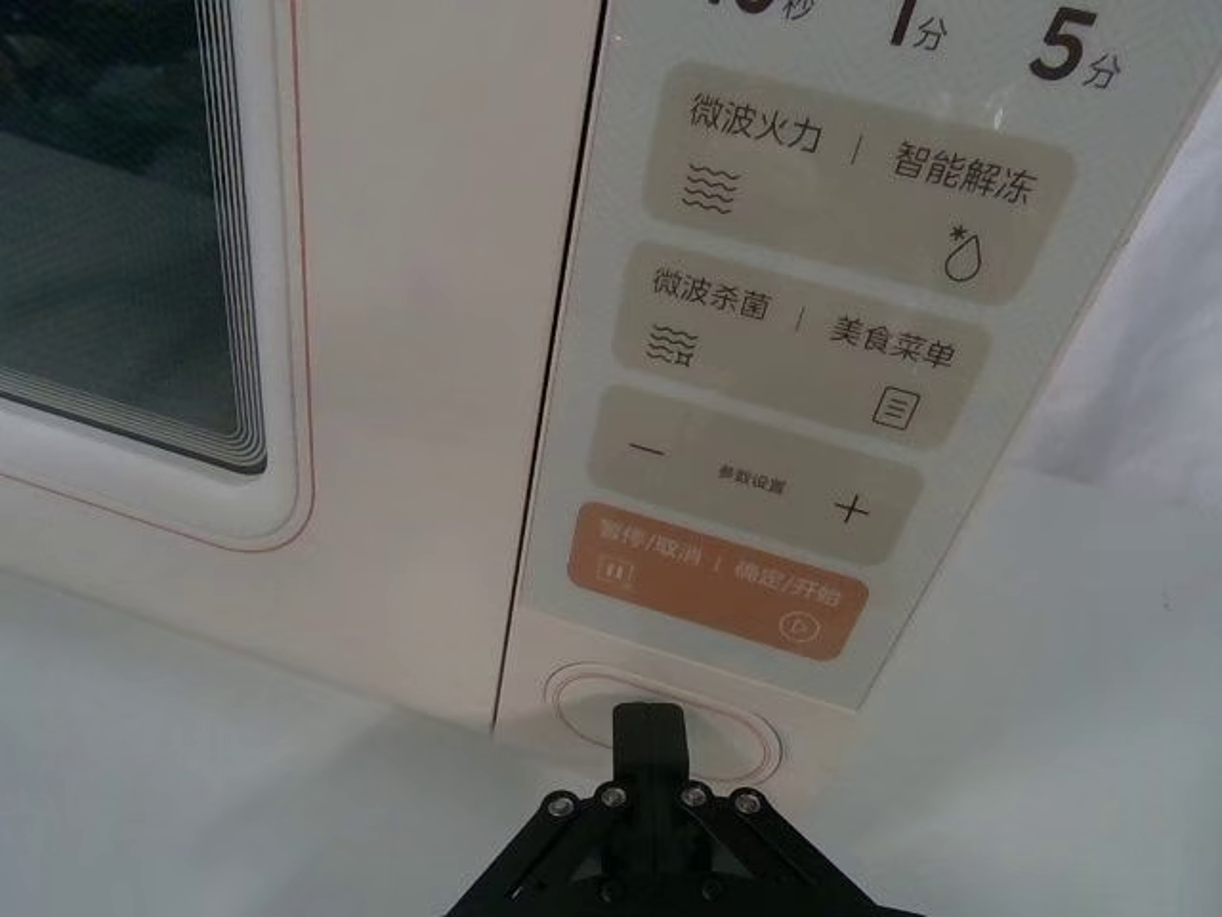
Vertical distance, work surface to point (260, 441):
84 mm
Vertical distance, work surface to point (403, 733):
0 mm
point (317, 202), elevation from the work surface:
142 mm
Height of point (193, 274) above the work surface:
119 mm
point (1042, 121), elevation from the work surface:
180 mm
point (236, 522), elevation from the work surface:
58 mm
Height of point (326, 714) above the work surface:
0 mm
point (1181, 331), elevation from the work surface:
70 mm
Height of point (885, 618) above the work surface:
91 mm
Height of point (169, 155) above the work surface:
141 mm
